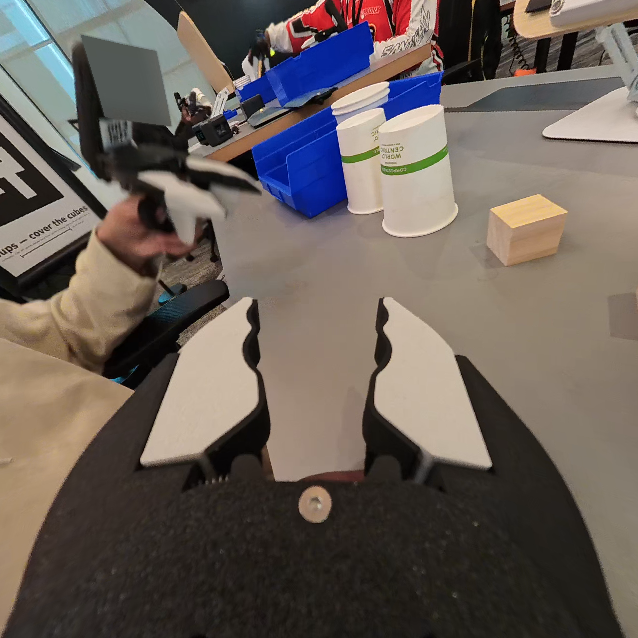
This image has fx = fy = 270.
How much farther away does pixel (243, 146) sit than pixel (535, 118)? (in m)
0.295
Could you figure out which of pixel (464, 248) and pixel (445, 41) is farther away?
pixel (445, 41)
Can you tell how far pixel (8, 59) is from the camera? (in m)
3.226
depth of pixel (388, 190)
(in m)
0.305
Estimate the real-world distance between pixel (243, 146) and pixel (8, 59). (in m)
5.089
